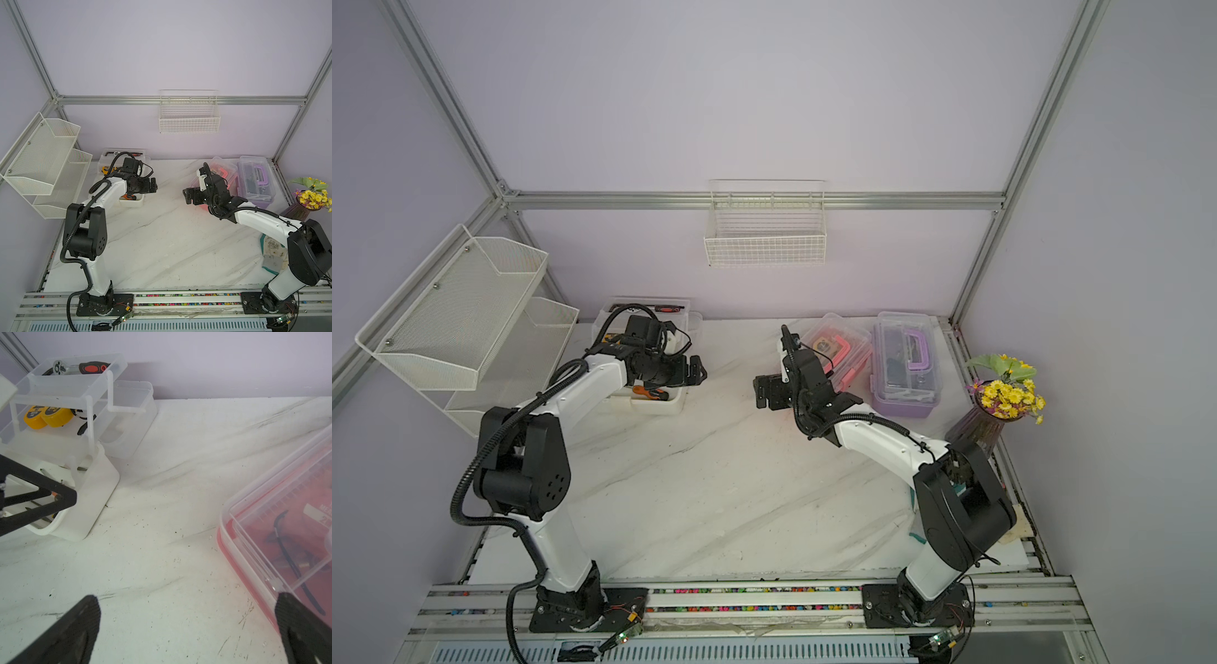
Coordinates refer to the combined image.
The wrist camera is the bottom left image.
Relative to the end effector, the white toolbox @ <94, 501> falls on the left.
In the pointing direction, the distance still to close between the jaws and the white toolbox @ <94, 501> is 22 cm.
